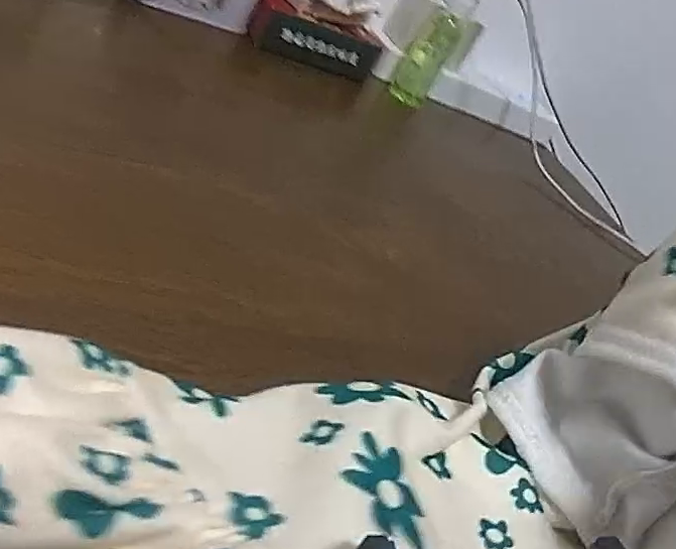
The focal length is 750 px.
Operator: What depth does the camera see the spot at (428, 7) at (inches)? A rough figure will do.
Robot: 25 in.
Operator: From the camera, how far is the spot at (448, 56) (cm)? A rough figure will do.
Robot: 63 cm.
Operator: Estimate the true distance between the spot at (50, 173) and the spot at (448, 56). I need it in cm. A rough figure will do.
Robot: 41 cm.
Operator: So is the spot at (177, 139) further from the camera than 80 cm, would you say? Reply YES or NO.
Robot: NO.
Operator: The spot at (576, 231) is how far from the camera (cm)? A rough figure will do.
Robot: 59 cm.
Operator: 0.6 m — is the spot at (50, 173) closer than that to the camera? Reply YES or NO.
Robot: YES.
